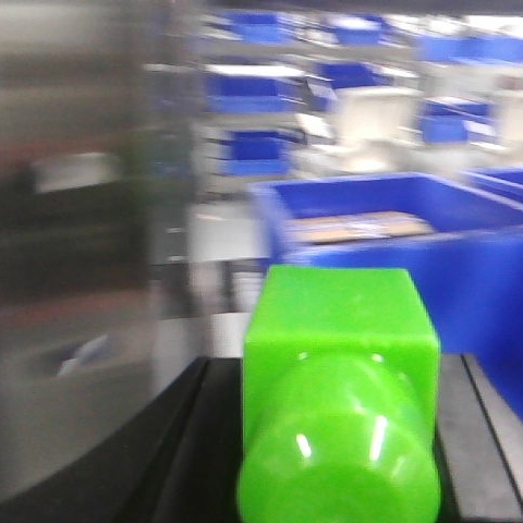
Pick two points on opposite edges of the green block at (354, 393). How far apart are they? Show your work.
Physical size ≈ 3.2 cm
Endpoints: (243, 393), (436, 393)
Size in the image = 436 − 243 = 193 px
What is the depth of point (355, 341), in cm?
8.9
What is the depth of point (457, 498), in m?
0.077
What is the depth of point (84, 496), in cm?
7.1
